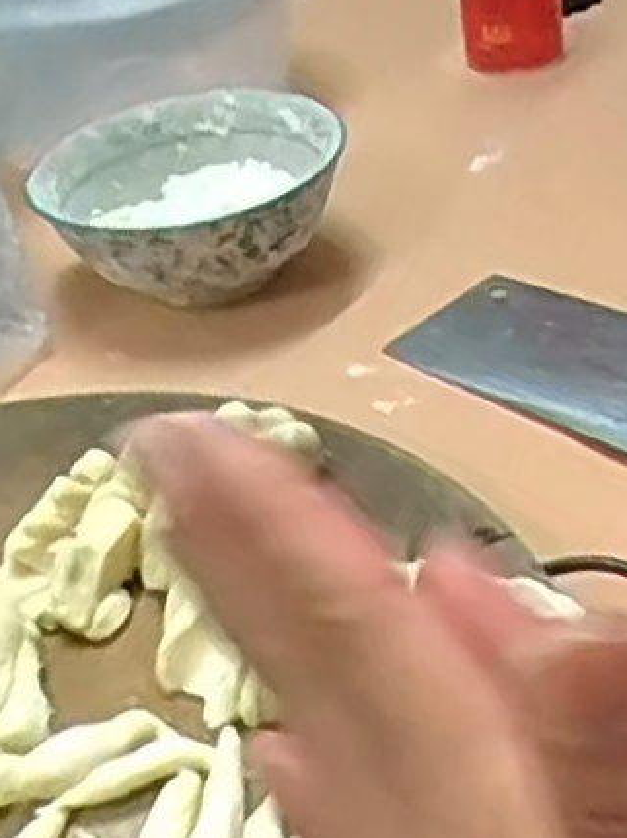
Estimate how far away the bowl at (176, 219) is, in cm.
65.3
